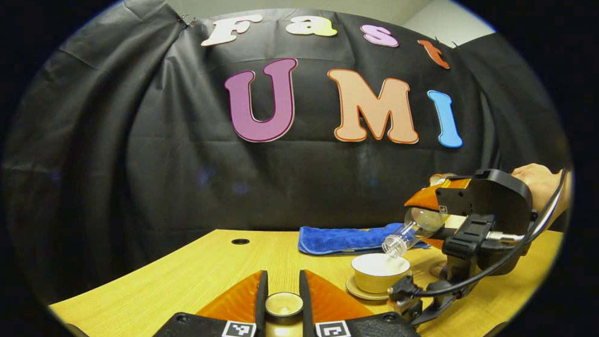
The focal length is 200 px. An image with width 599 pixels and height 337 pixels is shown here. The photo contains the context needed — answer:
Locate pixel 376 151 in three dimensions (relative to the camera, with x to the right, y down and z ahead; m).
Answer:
(0.261, -0.072, 0.618)

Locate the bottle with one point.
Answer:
(411, 233)

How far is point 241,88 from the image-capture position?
0.616 meters

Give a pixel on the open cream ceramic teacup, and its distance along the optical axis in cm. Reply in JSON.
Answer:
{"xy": [379, 272], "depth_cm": 20.8}

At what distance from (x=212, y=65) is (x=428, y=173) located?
980 millimetres

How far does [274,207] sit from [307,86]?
488mm

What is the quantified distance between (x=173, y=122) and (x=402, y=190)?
0.869m

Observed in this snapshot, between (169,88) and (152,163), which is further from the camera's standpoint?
(169,88)

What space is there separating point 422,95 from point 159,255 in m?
1.236

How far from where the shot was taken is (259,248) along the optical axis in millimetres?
450

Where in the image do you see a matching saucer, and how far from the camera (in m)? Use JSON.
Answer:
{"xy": [363, 294], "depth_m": 0.202}

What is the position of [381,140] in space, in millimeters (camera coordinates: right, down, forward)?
(280, -113, 616)

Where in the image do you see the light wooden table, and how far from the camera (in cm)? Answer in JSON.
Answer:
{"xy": [188, 281], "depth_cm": 22.8}

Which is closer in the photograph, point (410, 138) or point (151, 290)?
point (151, 290)

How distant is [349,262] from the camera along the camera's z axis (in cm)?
34.6

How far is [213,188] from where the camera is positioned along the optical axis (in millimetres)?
619

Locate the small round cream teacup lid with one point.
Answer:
[284,304]

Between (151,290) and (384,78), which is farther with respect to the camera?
(384,78)

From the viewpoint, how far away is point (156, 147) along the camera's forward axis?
0.528 m

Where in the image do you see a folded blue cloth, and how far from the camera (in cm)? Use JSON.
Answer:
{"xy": [344, 239], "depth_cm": 41.0}

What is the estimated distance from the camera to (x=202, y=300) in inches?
7.08

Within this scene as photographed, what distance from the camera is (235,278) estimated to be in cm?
26.7

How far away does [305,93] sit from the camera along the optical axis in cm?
61.4
